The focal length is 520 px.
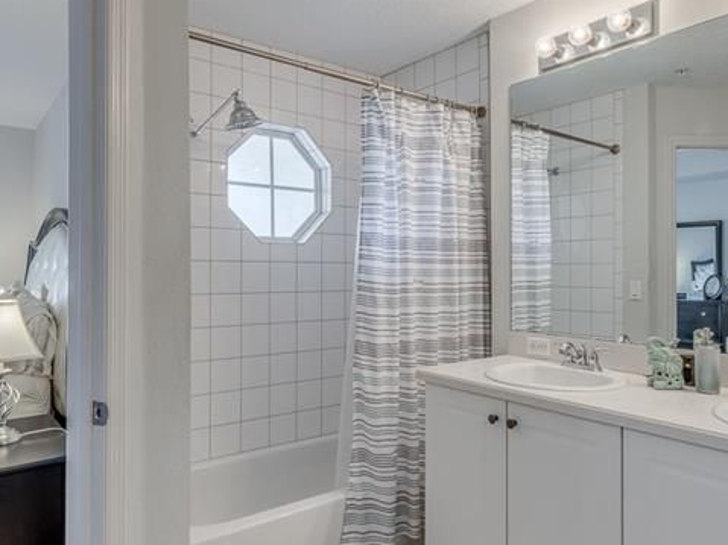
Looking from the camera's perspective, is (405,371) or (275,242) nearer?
(405,371)

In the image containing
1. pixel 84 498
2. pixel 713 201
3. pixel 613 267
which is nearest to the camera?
pixel 84 498

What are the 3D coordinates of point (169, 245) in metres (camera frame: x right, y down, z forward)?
(-0.53, -0.08, 1.43)

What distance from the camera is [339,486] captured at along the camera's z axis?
7.44 ft

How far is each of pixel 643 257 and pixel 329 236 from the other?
1689 mm

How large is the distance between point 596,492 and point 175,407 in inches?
47.1

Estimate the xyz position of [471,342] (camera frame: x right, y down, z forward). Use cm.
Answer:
(52, 33, 248)

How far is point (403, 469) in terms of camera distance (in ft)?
7.46

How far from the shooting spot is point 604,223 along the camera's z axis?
2029mm

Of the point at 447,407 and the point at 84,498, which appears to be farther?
the point at 447,407

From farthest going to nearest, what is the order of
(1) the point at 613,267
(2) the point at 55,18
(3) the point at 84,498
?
(2) the point at 55,18 → (1) the point at 613,267 → (3) the point at 84,498

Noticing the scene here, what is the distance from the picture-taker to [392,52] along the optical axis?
9.02 ft

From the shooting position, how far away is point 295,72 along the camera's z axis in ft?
9.31

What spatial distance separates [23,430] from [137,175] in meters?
1.28

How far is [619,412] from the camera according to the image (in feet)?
4.56

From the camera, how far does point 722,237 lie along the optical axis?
5.48 feet

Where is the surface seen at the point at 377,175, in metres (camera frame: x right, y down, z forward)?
(0.06, -0.42, 2.21)

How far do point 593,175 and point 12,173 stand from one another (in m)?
4.40

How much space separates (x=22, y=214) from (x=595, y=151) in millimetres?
4351

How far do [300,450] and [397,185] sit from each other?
1.58 m

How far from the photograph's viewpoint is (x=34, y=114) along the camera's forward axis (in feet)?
12.9

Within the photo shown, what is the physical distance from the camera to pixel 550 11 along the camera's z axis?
2121mm

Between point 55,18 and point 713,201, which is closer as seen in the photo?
point 713,201
